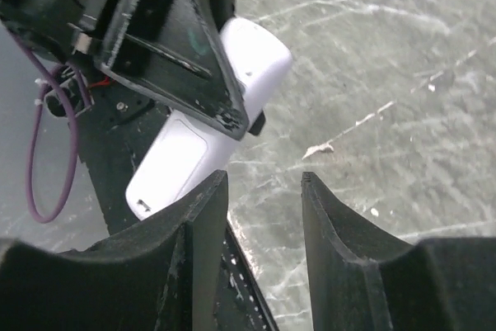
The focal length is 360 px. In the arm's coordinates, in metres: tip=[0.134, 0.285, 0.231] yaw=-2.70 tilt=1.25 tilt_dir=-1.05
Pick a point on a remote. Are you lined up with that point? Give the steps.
Remote: at (254, 67)
Going straight down, the gripper lands at: (326, 230)
Error right in the picture ≈ -0.012 m
Error up in the picture ≈ 0.066 m
Picture right, in the arm's axes = (cos(yaw), sin(yaw)) = (cos(-2.70), sin(-2.70)) = (-0.904, -0.427)
Picture up, in the arm's axes = (-sin(yaw), cos(yaw)) = (0.427, -0.904)
Move = error right × picture right + error up × picture up = -0.012 × (-0.904, -0.427) + 0.066 × (0.427, -0.904) = (0.039, -0.055) m
New position = tip + move = (0.134, 0.285) + (0.039, -0.055) = (0.173, 0.230) m
Distance to move = √(0.039² + (-0.055)²) = 0.067 m
Lined up (within 0.02 m)? 0.067 ≥ 0.02, so no
